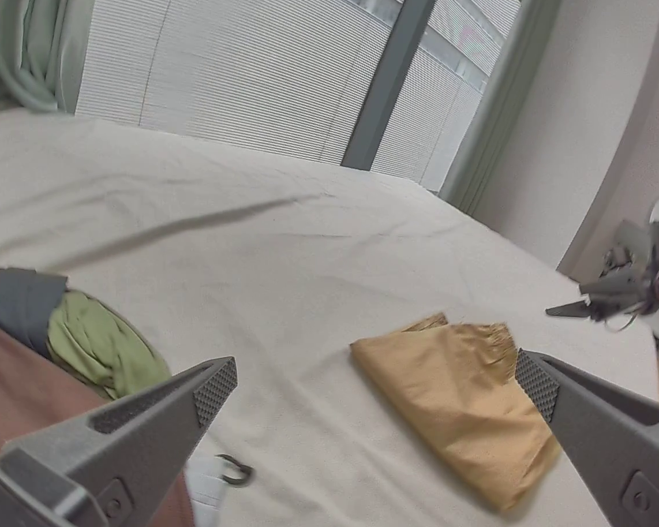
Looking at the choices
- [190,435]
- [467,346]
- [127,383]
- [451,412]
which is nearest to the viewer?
[190,435]

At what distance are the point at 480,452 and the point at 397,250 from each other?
0.514 m

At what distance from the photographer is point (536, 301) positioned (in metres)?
0.702

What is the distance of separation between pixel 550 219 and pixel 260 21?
2056 millimetres

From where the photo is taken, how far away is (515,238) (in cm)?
188.4

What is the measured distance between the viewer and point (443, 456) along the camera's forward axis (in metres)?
0.272

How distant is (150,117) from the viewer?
946 mm

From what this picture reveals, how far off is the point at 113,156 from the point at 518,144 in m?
2.288

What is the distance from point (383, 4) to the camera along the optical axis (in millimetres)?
1082

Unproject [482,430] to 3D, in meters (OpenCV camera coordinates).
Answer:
(0.152, 0.181, 0.273)

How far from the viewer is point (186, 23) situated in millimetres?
804

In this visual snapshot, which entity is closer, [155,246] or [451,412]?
[451,412]

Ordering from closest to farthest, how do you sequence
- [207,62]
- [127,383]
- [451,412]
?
[127,383] < [451,412] < [207,62]

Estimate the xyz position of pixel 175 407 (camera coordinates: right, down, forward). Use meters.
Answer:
(-0.040, 0.038, 0.072)

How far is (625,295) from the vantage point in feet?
0.908

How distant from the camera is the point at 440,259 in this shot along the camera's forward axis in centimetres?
75.4

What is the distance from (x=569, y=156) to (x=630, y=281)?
1872 millimetres

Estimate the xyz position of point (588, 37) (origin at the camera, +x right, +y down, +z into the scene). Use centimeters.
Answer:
(176.0, -149.3, 119.5)

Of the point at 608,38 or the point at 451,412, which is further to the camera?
the point at 608,38

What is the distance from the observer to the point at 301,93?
120.1 centimetres

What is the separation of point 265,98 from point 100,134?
2.215 ft

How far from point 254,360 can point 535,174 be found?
216.2 cm

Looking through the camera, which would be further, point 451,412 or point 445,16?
point 445,16
